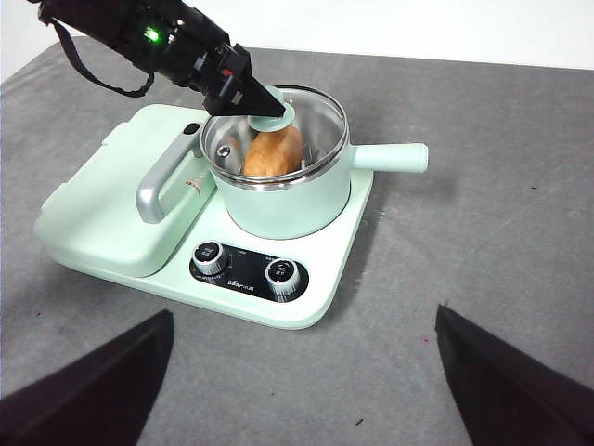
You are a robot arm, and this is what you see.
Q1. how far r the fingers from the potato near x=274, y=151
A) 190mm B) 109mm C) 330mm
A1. C

